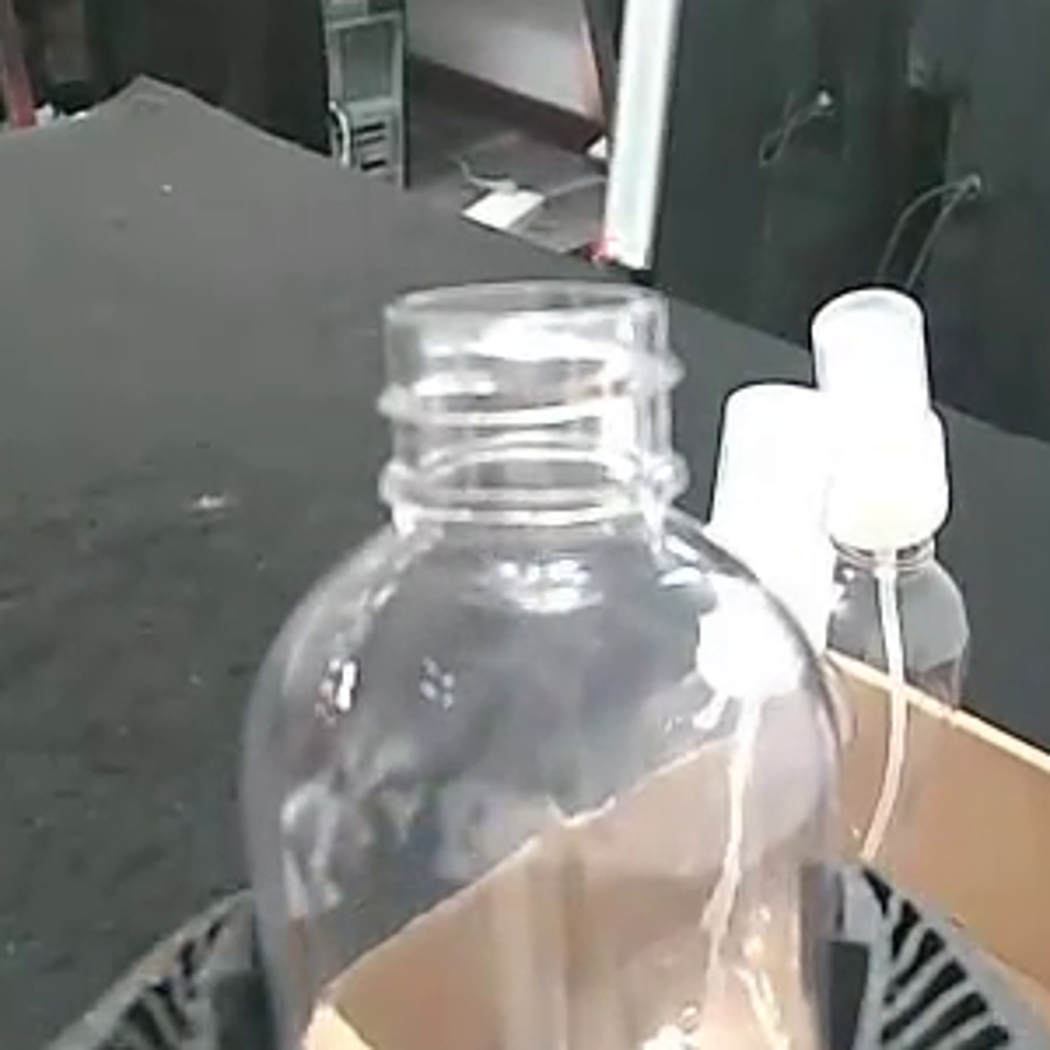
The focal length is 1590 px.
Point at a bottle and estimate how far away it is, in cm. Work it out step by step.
Location: (547, 750)
Endpoints: (257, 892), (831, 892)
Size in the image = 831 - 257 = 574 px
True size ≈ 5.0 cm
Depth = focal length · true size / size in the image = 1590 · 5.0 / 574 = 13.9 cm
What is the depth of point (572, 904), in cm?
13.0
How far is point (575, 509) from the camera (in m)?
0.129
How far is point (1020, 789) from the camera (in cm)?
32.3
